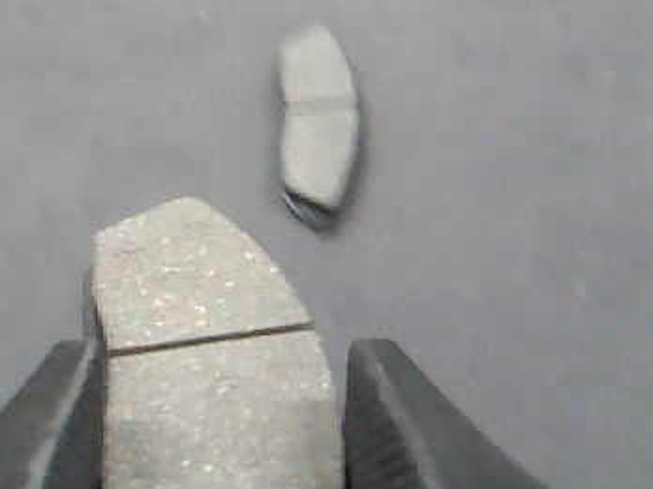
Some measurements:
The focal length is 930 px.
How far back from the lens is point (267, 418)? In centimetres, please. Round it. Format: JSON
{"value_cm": 13}
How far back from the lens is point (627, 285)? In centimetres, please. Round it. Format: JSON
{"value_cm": 39}
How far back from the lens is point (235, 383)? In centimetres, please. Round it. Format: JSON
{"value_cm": 14}
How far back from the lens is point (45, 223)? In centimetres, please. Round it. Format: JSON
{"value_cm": 42}
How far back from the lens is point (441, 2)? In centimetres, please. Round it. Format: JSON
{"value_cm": 47}
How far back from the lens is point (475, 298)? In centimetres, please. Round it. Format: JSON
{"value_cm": 39}
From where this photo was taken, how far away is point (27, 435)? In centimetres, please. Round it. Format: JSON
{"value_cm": 9}
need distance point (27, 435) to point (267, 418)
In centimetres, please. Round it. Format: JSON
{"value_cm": 5}
